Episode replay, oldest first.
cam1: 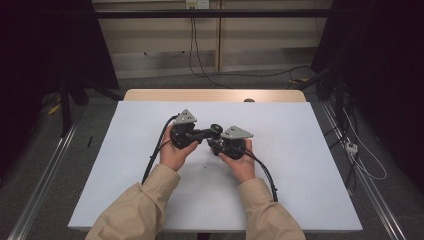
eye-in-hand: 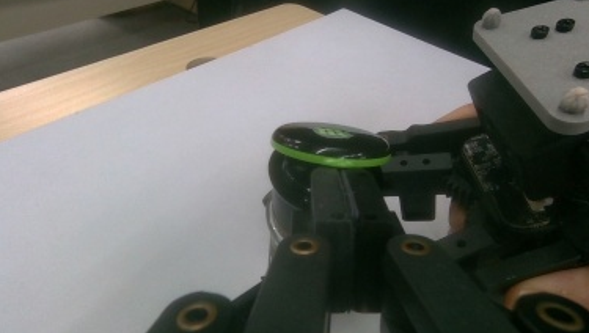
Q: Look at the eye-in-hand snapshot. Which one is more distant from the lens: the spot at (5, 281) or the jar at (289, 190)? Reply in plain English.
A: Seen from the camera, of the spot at (5, 281) and the jar at (289, 190) the further one is the spot at (5, 281).
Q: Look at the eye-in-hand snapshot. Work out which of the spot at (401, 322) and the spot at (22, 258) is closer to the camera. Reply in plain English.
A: Comparing the spot at (401, 322) and the spot at (22, 258), the smaller distance from the camera belongs to the spot at (401, 322).
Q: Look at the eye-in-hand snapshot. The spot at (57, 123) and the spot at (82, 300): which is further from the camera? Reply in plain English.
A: Comparing the spot at (82, 300) and the spot at (57, 123), the more distant object is the spot at (57, 123).
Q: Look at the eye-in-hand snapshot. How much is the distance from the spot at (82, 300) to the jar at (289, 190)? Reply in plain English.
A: In the real scene, the spot at (82, 300) and the jar at (289, 190) are separated by 137 mm, point to point.
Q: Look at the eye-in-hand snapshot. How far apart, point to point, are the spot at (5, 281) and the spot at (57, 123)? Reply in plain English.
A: The real-world distance between the spot at (5, 281) and the spot at (57, 123) is approximately 137 mm.
